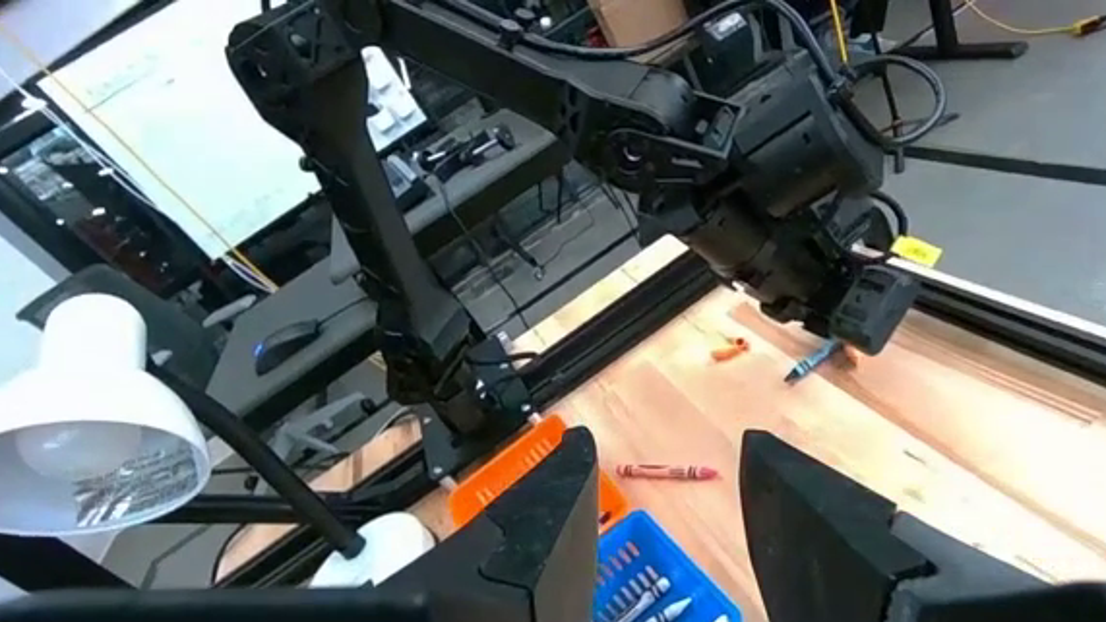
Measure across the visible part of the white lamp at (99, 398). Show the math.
Real span: about 16.2 cm
Edges: (99, 295), (99, 529)
Apparent span = 529 - 295 = 234 px
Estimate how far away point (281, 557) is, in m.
0.650
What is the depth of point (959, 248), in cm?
185.7
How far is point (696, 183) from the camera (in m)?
0.374
